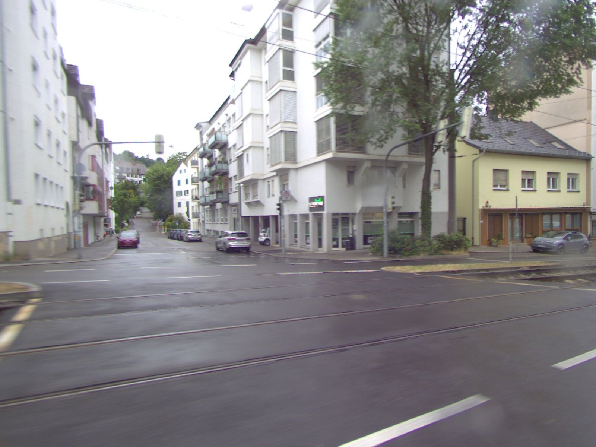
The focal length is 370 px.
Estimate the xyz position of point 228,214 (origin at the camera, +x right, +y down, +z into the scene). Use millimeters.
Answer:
(-8287, -1035, 43575)

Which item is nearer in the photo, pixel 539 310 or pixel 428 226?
pixel 539 310

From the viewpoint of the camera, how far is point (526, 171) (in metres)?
30.5

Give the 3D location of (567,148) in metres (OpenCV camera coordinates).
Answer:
(23.89, -6.38, 32.44)

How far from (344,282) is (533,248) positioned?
21542 mm

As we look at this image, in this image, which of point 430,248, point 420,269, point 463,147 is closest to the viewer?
point 420,269

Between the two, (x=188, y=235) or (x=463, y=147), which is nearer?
(x=463, y=147)

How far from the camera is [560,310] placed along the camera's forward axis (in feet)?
21.6

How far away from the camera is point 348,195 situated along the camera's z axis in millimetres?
22892

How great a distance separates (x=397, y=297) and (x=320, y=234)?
55.4ft

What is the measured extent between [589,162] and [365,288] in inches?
1404

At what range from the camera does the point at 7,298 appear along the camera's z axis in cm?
711

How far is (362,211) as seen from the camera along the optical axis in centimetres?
2356

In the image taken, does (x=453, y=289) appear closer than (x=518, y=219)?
Yes

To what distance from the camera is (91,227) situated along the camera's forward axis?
45.5 metres

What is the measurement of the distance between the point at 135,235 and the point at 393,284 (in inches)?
1147

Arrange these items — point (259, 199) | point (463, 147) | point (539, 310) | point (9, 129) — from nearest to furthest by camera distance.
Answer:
point (539, 310)
point (9, 129)
point (463, 147)
point (259, 199)

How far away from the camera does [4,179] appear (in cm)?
1568

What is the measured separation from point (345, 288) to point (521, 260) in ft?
37.2

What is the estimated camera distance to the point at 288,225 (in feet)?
90.6

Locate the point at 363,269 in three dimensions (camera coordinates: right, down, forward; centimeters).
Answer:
(218, 148, 1226)

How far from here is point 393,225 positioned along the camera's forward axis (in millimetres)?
24410

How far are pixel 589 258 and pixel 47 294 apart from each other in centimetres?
2217
